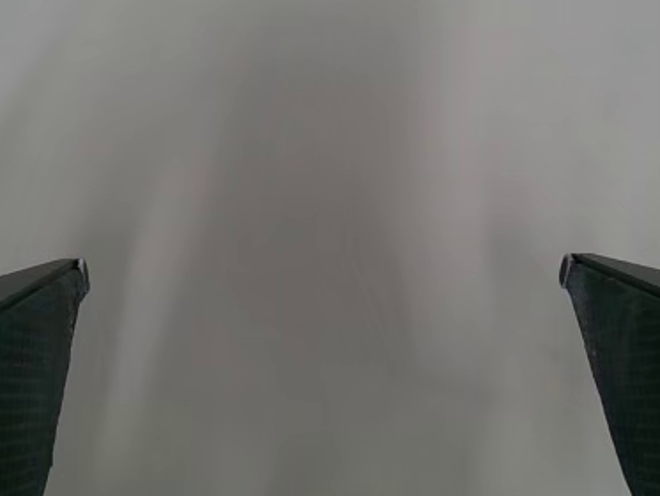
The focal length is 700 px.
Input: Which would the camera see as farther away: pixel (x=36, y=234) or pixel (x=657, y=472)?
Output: pixel (x=36, y=234)
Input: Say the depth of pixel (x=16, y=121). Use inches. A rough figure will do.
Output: 6 inches
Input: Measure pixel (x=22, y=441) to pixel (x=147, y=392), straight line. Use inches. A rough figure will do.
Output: 2 inches
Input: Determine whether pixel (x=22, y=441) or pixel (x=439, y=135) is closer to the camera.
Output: pixel (x=22, y=441)
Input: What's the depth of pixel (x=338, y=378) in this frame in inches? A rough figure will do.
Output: 5 inches
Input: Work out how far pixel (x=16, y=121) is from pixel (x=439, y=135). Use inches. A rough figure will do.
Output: 4 inches
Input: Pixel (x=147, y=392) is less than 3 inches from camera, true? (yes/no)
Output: no
